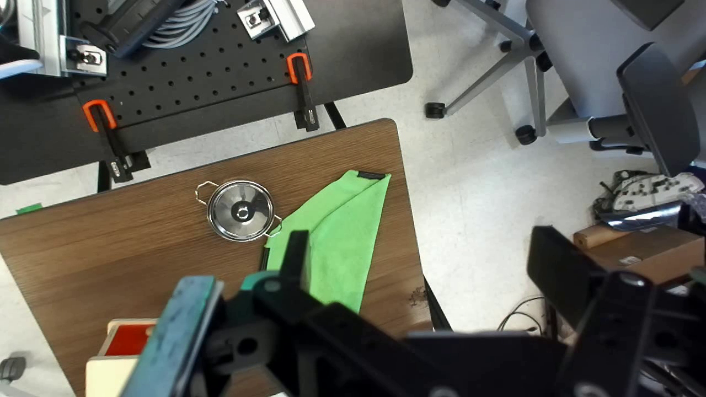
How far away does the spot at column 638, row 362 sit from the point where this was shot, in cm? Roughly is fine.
8 cm
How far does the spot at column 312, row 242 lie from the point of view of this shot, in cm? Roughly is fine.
69 cm
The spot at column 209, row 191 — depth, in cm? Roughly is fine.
64 cm
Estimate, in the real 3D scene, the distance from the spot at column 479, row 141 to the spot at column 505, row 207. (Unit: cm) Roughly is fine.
29 cm
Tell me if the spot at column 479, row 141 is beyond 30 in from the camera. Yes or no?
Yes
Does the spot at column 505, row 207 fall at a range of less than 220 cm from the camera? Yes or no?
Yes
